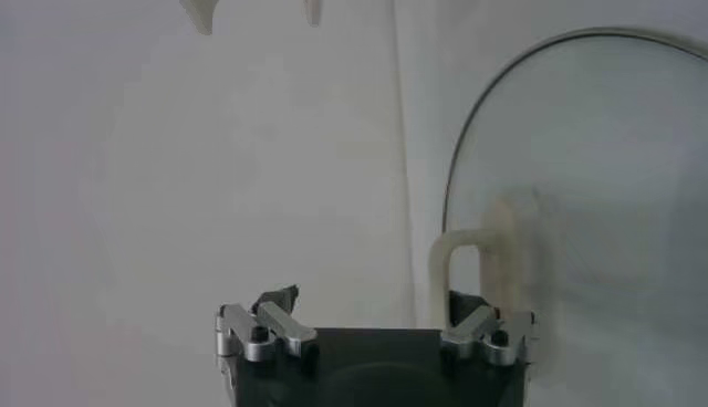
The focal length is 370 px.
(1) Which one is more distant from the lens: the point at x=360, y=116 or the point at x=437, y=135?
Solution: point at x=360, y=116
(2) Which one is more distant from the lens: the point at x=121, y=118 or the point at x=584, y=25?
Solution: point at x=121, y=118
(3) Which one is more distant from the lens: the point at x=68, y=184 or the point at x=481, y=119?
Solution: point at x=68, y=184
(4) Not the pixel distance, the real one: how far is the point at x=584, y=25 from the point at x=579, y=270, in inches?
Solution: 4.8
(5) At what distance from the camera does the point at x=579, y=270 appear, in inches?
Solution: 7.5
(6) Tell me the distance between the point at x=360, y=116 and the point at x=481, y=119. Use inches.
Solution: 8.3
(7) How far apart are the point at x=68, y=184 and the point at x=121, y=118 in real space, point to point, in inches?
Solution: 3.9
